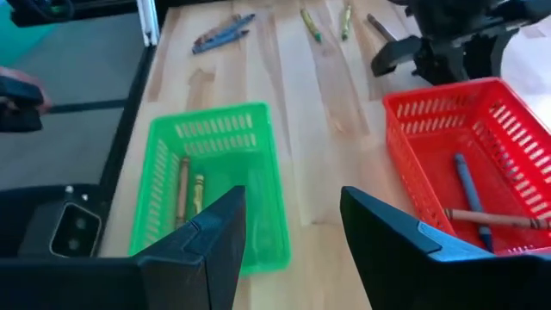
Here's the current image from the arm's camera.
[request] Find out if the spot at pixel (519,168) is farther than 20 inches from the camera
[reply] nope
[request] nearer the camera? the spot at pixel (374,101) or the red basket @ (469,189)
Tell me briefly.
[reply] The red basket @ (469,189), by the look of it.
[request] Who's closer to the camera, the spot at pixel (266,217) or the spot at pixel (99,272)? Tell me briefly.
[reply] Should be the spot at pixel (99,272).
